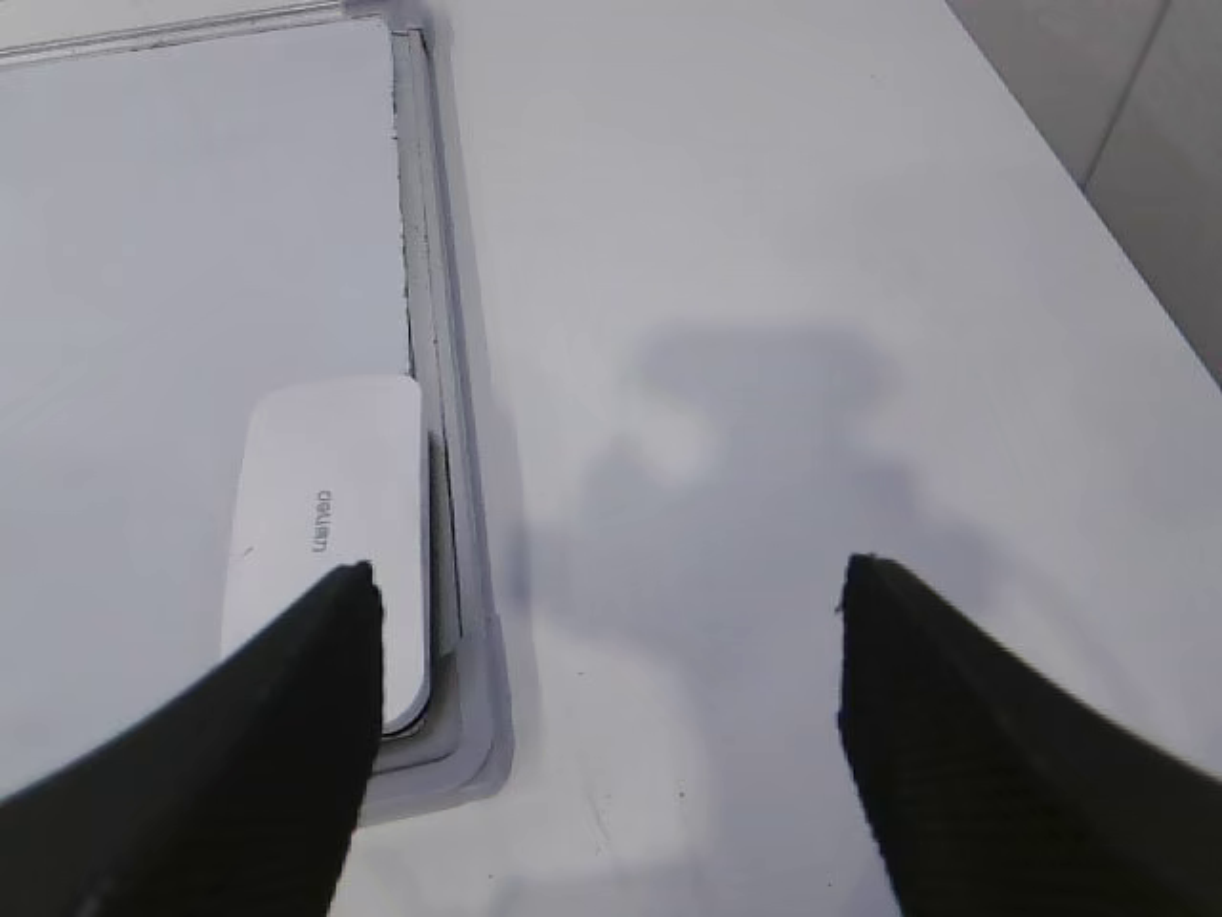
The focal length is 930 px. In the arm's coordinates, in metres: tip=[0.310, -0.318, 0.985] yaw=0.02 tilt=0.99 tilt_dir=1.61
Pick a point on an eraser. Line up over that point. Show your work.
Eraser: at (325, 518)
Spot straight below the gripper: (618, 851)
Offset right in the image ~ -0.093 m
Offset up in the image ~ 0.096 m
Image right, in the arm's axes = (cos(yaw), sin(yaw)) = (cos(0.02), sin(0.02)) = (1.000, 0.020)
Image up, in the arm's axes = (-sin(yaw), cos(yaw)) = (-0.020, 1.000)
Move = offset right * image right + offset up * image up = -0.093 * (1.000, 0.020) + 0.096 * (-0.020, 1.000) = (-0.095, 0.094) m
New position = tip + move = (0.310, -0.318) + (-0.095, 0.094) = (0.215, -0.224) m
Distance to move = sqrt((-0.095)**2 + 0.094**2) = 0.134 m
Lined up already (within 0.02 m)? 0.134 >= 0.02, so no
